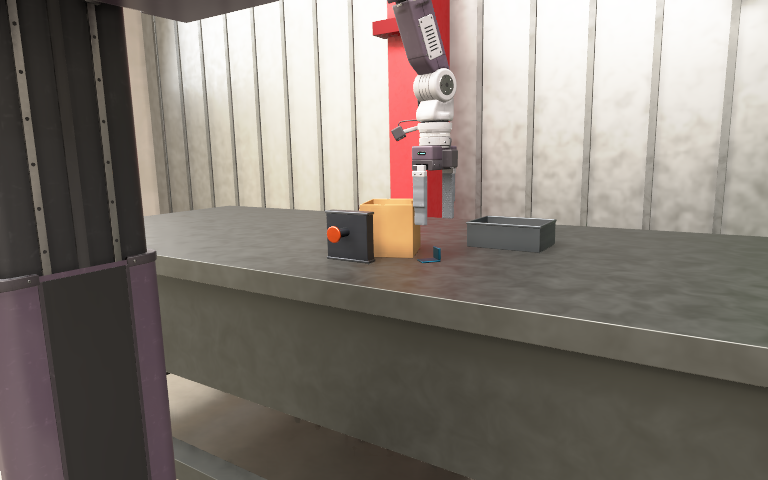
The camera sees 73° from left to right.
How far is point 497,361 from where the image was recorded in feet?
2.722

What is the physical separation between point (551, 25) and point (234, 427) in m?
2.126

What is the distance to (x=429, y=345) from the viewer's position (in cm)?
89.6

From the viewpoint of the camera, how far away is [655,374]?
70.4 centimetres

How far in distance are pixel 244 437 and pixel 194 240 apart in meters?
0.898

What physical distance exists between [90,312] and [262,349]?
0.418 meters

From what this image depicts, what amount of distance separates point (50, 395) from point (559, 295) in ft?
2.559

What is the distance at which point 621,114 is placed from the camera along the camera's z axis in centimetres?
214.5

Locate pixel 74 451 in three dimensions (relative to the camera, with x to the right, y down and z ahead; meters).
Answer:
(-0.462, 0.315, 0.774)

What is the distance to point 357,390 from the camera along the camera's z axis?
3.289 ft

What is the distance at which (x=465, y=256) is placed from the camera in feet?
3.830

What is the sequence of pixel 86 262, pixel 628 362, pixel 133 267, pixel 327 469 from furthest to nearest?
pixel 327 469, pixel 133 267, pixel 86 262, pixel 628 362

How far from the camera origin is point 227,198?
3554 millimetres

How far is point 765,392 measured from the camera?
638mm

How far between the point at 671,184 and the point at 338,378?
67.28 inches

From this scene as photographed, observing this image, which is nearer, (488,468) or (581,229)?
(488,468)

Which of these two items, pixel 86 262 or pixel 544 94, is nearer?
pixel 86 262

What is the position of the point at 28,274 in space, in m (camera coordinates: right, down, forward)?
(-0.485, 0.047, 0.709)

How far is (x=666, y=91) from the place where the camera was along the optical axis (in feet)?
6.710

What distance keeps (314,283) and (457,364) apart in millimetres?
311

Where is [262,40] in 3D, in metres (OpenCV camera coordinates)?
(-0.739, -1.214, 3.159)

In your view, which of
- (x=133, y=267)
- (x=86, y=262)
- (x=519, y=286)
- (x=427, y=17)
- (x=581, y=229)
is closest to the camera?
(x=86, y=262)

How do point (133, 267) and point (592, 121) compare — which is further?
point (592, 121)
